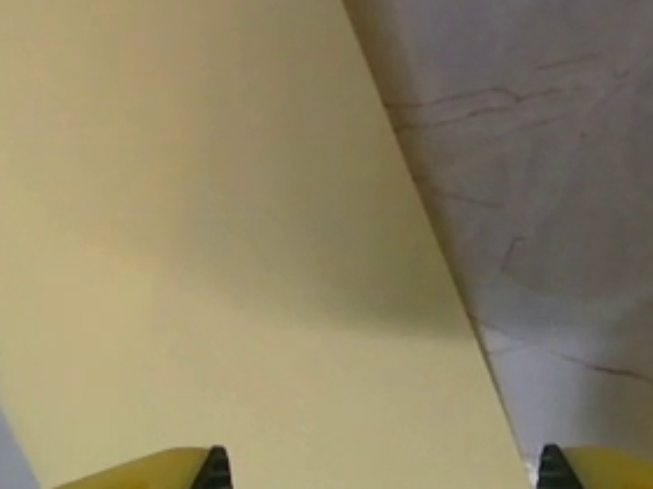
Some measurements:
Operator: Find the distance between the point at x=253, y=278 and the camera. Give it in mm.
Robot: roughly 117 millimetres
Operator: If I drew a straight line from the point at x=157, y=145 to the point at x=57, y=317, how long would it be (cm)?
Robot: roughly 4.6 centimetres
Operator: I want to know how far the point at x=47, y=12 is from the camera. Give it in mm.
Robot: roughly 114 millimetres
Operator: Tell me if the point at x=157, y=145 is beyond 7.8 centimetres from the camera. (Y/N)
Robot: Y
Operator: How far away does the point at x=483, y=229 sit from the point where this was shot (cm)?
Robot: roughly 9.3 centimetres
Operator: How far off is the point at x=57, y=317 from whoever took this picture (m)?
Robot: roughly 0.148 metres
